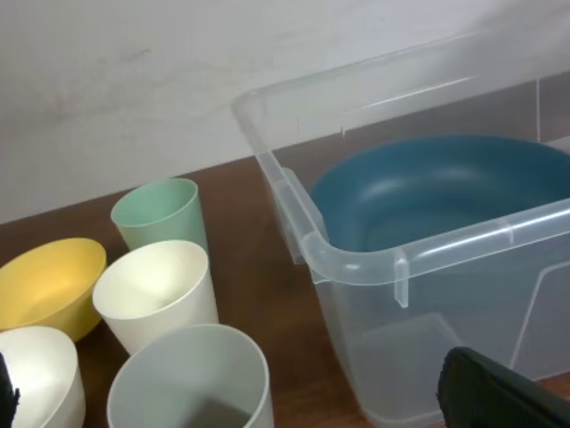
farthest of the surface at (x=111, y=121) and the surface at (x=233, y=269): The surface at (x=111, y=121)
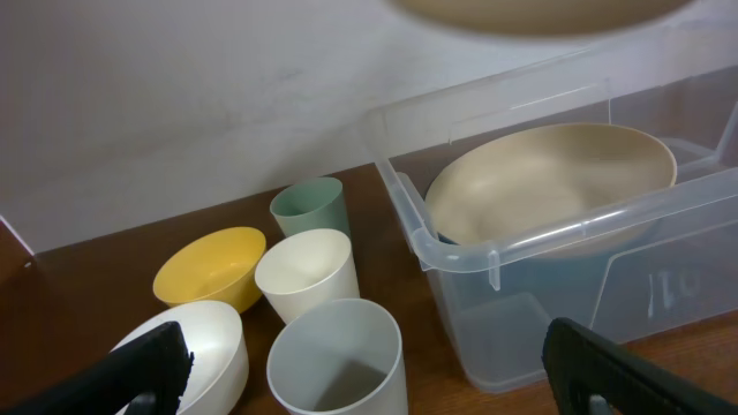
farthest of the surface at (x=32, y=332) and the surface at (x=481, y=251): The surface at (x=32, y=332)
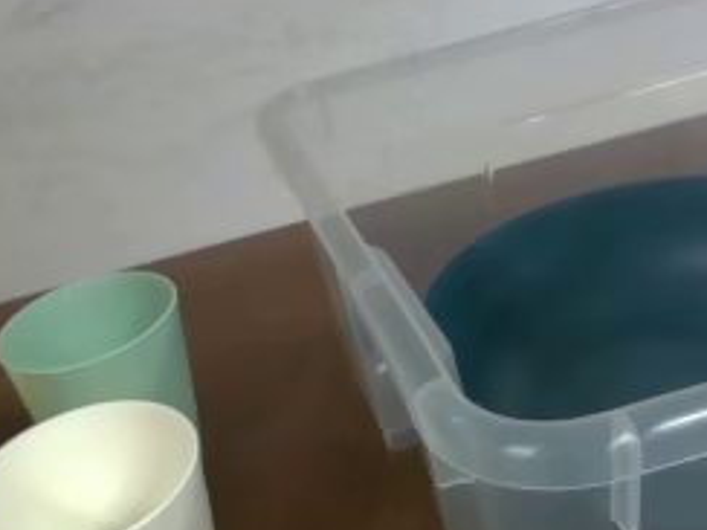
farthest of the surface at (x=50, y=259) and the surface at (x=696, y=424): The surface at (x=50, y=259)
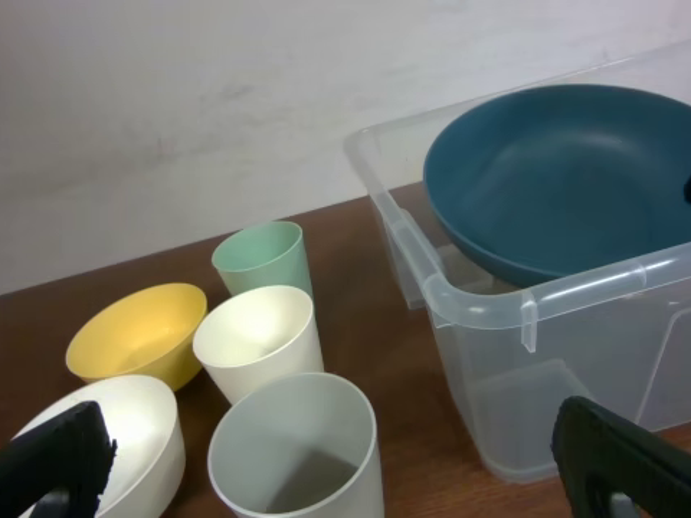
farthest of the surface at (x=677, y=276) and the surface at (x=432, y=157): The surface at (x=432, y=157)
